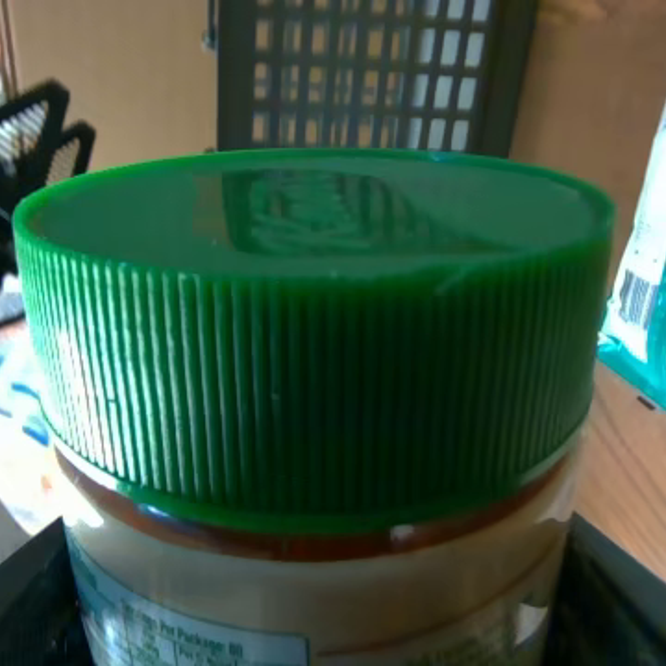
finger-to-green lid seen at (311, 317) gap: 5.9 centimetres
